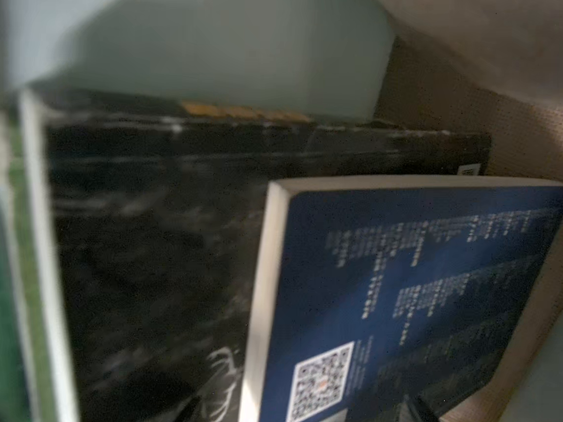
**Question:** Suppose the image is rotated so its left edge becomes the top edge. Would the navy book seen at (x=398, y=268) be above or below the black book seen at (x=149, y=174)?
**Answer:** Below.

**Question:** When swapping the black book seen at (x=149, y=174) and the navy book seen at (x=398, y=268), which object travels toward the right of the frame: the navy book seen at (x=398, y=268) or the black book seen at (x=149, y=174)?
**Answer:** The black book.

**Question:** Suppose a depth sensor's output is colored so far things are bright and near things are dark. Which of the navy book seen at (x=398, y=268) or the black book seen at (x=149, y=174) shows up darker?
**Answer:** The black book.

**Question:** Pulled directly away from the camera, would the black book seen at (x=149, y=174) lead the way ahead of the navy book seen at (x=398, y=268)?
**Answer:** No.

